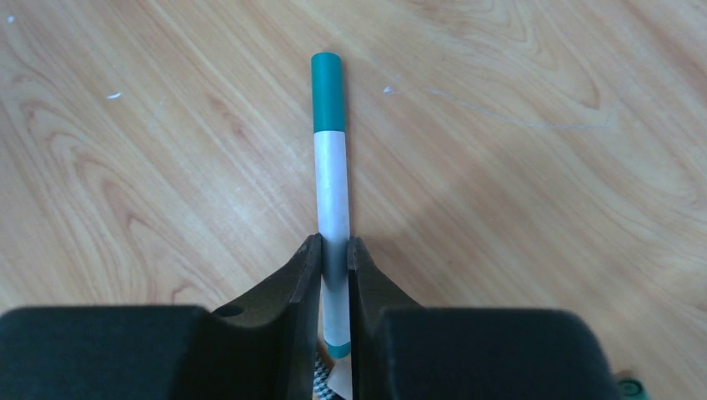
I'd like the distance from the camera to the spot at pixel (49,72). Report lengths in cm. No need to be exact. around 17 centimetres
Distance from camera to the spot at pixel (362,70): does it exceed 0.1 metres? yes
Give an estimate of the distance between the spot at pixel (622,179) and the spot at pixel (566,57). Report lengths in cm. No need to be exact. around 5 centimetres
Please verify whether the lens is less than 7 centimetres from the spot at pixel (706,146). no
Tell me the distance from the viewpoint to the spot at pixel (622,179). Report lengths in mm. around 136 millimetres
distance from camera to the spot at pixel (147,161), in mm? around 164 millimetres
